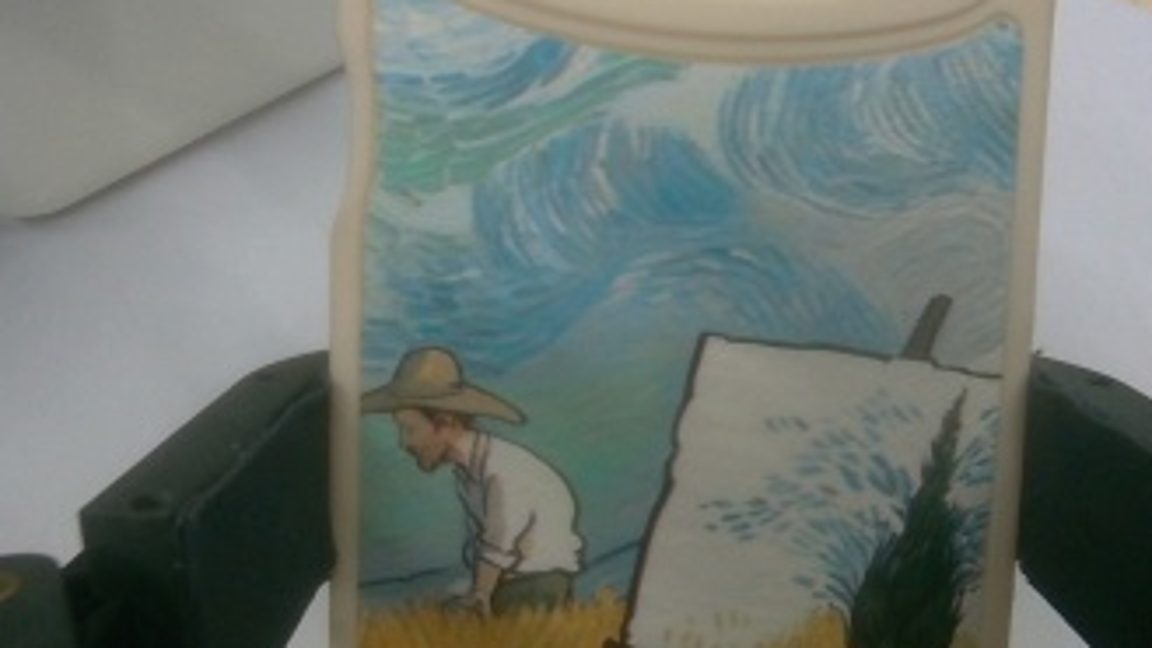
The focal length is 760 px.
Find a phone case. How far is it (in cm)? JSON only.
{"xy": [688, 225], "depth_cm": 7.0}
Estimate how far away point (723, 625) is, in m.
0.073
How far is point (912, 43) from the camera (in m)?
0.072
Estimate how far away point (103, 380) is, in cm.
21.1
